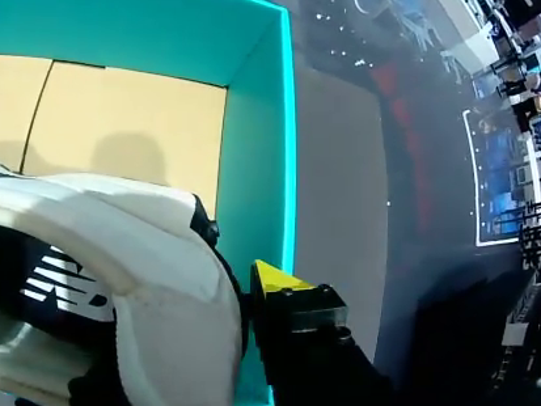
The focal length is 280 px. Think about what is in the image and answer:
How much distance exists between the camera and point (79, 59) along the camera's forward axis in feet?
0.70

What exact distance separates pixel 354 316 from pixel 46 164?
1.398 ft

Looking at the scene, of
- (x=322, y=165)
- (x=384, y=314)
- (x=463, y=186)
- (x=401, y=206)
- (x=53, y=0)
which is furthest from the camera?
(x=463, y=186)

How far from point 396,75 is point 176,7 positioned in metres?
0.50

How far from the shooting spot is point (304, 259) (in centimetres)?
33.9

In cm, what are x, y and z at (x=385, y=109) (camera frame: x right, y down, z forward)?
(21.8, -16.3, 46.2)

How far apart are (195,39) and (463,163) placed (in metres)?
0.73

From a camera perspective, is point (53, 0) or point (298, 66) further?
point (298, 66)

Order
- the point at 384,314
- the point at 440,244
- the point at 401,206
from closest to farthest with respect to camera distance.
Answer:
the point at 384,314 → the point at 401,206 → the point at 440,244

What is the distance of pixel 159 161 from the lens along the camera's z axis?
0.26 m

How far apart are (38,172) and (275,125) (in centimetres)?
22.8

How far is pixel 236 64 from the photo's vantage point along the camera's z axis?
0.26 metres

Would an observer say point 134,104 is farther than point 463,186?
No

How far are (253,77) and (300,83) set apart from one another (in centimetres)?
16.6

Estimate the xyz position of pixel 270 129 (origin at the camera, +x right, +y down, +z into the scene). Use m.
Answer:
(0.000, -0.052, 0.191)

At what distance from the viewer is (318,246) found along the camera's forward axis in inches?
13.82

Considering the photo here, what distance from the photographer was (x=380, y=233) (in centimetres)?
41.1

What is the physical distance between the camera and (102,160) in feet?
0.76

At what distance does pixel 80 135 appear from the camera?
22.2 centimetres

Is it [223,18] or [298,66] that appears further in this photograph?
[298,66]

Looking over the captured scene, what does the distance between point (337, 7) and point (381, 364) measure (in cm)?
67.9

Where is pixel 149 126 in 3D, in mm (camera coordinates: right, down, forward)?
(-123, -77, 257)

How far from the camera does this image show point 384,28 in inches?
20.93
